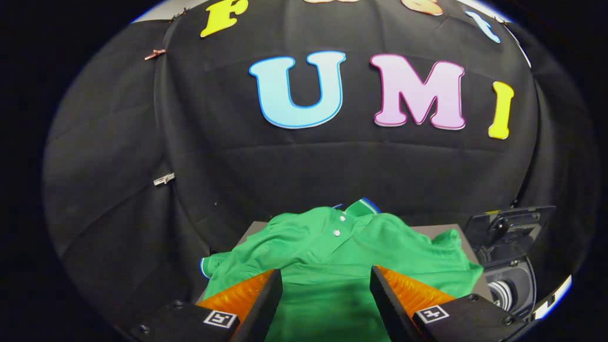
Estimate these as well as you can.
Q: Could you estimate how far the spot at x=213, y=176 is from the camera? [centimeters] Reply in plain English.
A: The estimated depth of the spot at x=213, y=176 from the camera is 79.8 cm.
Q: Camera-to-spot at x=209, y=161 range? [centimeters] Reply in plain English.
A: The range from the camera to the spot at x=209, y=161 is 77.2 cm.
Q: What distance is the spot at x=469, y=158 from the camera at? [centimeters] Reply in plain English.
A: Looking through the camera, the spot at x=469, y=158 is about 57.0 cm away.
Q: how far the spot at x=339, y=54 from the spot at x=274, y=142
[centimeters] Reply in plain English.
A: The 3D distance between the spot at x=339, y=54 and the spot at x=274, y=142 comes to 44.2 cm.
Q: how far apart the spot at x=240, y=173 and the spot at x=370, y=79
[centimeters] Reply in plain English.
A: Going straight from the spot at x=240, y=173 to the spot at x=370, y=79 covers 64.8 cm.
Q: Estimate the camera's range to the spot at x=370, y=79. [centimeters] Reply in plain English.
A: The spot at x=370, y=79 has a depth from the camera of 55.2 cm.
Q: So how far away from us is the spot at x=274, y=142 in this picture? [centimeters] Reply in plain English.
A: Relative to the camera, the spot at x=274, y=142 sits at a depth of 69.6 cm.
